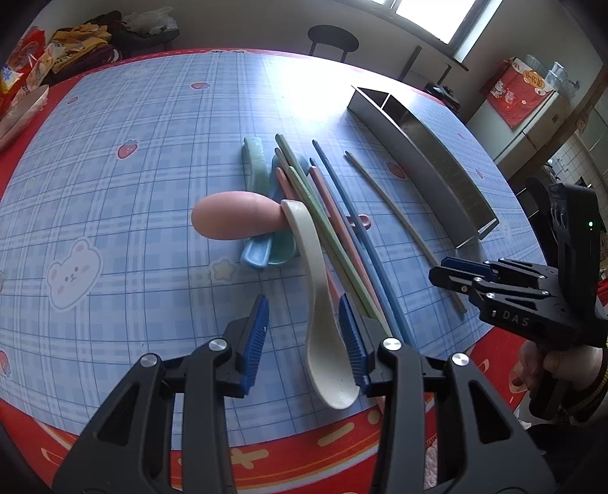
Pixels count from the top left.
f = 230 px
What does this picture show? Black gripper jaws reach over a table with a blue plaid cloth, where a pile of colorful spoons and chopsticks lies near a long metal tray, and another hand-held gripper comes in from the right.
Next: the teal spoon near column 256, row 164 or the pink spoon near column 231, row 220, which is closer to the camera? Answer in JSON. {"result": "pink spoon"}
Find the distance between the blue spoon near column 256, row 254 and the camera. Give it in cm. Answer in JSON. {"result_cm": 13.8}
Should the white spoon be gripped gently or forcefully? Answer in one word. Gently
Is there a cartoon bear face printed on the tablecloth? Yes, a bear face is printed on the left side of the tablecloth.
